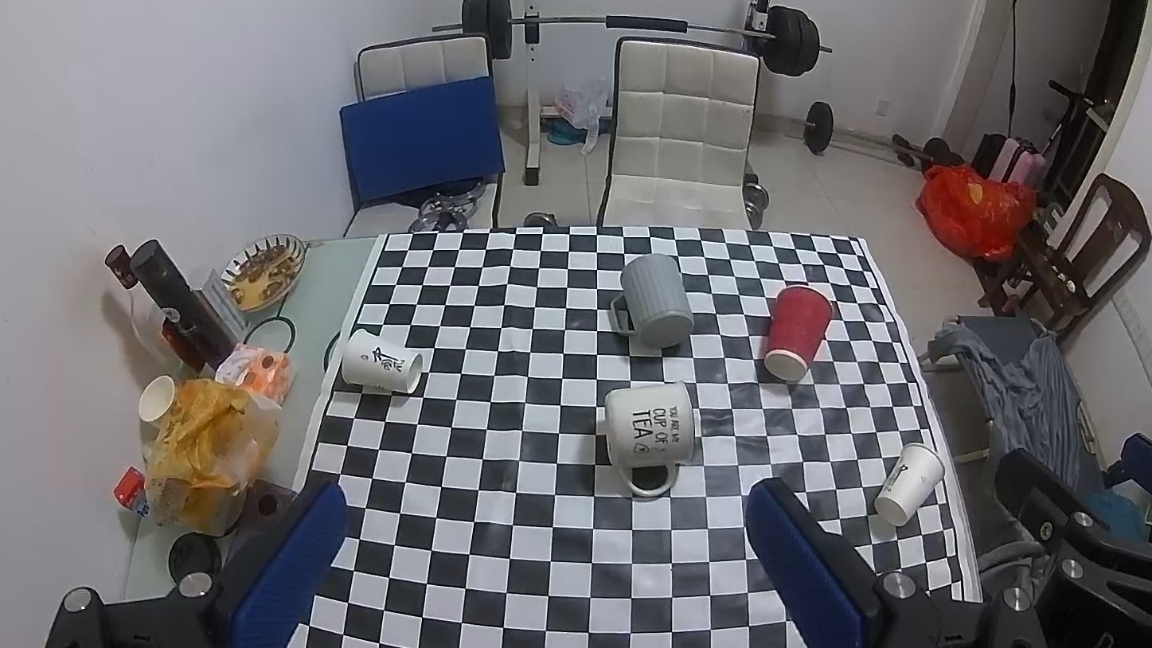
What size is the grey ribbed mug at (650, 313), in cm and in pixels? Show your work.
Actual size: about 13.0 cm
Edge pixels: (634, 258), (661, 351)
Size in the image = sqrt((661 - 634)^2 + (351 - 258)^2) = 97 px
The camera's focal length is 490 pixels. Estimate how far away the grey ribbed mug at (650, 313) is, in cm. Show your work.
Depth = focal length * actual size / size in the image = 490 * 13.0 / 97 = 65.7 cm
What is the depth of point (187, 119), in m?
0.607
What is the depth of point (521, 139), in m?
2.355
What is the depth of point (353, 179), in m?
1.326
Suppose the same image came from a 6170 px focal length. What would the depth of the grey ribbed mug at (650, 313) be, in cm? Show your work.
Depth = focal length * actual size / size in the image = 6170 * 13.0 / 97 = 826.9 cm
